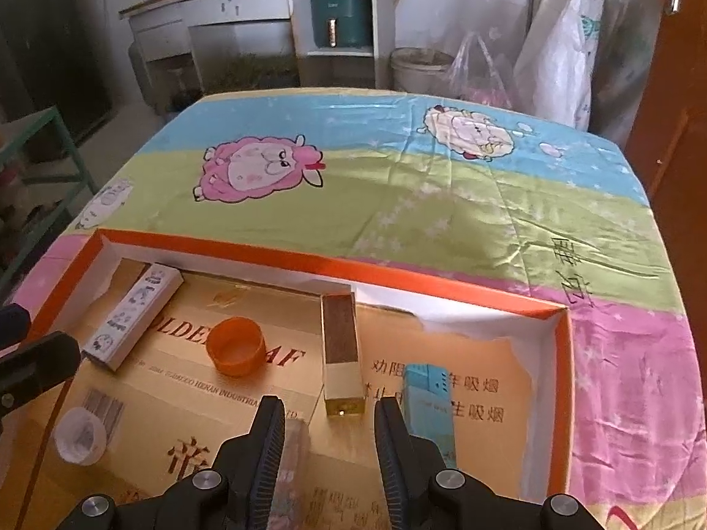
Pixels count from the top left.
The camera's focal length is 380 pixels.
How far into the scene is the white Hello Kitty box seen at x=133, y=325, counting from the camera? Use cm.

19.7

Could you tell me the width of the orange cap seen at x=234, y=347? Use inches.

1.2

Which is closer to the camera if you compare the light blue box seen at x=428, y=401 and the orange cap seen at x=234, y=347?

light blue box

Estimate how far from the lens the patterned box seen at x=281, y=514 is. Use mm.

128

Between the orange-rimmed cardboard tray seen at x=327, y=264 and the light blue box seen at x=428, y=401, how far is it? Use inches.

3.3

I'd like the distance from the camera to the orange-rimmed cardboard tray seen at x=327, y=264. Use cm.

19.2

